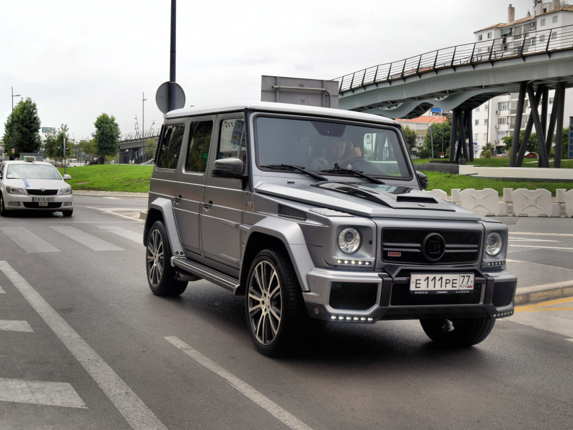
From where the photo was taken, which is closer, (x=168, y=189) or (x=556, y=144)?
(x=168, y=189)

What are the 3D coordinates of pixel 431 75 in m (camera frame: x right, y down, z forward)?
(9.41, -9.04, 43.03)

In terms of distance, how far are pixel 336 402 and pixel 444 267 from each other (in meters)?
1.30

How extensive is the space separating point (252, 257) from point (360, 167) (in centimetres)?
135

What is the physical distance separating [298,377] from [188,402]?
2.93ft

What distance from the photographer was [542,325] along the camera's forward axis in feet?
21.9

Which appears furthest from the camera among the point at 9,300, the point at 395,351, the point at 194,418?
the point at 9,300

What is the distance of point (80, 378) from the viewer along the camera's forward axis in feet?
15.4

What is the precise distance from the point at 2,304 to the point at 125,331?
1857mm

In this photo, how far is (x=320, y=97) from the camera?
13.2 meters

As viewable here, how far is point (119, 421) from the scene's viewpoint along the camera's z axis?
3.92 meters

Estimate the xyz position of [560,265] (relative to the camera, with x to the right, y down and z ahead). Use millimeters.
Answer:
(4196, 772, 10027)

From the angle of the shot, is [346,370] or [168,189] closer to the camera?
[346,370]

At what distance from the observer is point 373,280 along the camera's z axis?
15.1 ft

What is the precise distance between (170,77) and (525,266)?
1137cm

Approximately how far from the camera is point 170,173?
7.60m

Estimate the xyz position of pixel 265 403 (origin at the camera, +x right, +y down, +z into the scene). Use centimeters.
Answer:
(-13, 120, 422)

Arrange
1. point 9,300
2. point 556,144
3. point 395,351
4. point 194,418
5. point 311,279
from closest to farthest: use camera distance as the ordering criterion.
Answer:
1. point 194,418
2. point 311,279
3. point 395,351
4. point 9,300
5. point 556,144

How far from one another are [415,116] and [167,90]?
1574 inches

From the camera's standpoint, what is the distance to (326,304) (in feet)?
15.1

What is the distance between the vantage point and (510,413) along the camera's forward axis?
4124mm

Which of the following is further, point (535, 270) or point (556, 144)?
point (556, 144)

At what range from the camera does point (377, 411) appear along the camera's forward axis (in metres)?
4.11
